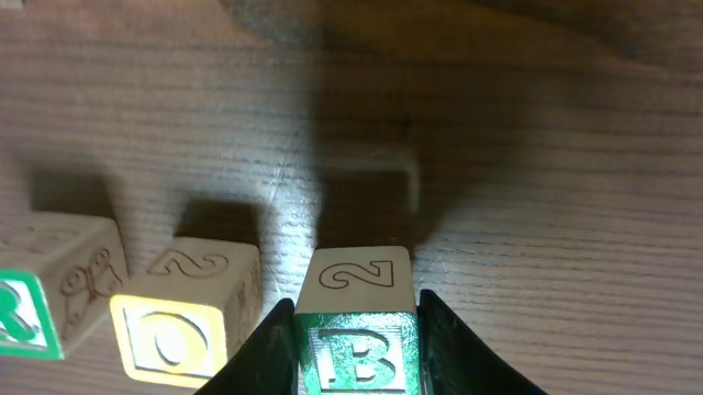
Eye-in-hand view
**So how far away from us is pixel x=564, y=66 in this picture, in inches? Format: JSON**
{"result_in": 3.4}

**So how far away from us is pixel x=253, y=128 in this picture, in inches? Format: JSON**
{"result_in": 3.9}

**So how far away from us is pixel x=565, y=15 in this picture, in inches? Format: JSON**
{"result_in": 3.3}

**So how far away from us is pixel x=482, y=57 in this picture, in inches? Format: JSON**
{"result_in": 3.5}

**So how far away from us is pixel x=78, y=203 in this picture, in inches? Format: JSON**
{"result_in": 4.5}

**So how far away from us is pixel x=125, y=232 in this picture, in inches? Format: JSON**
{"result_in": 4.6}

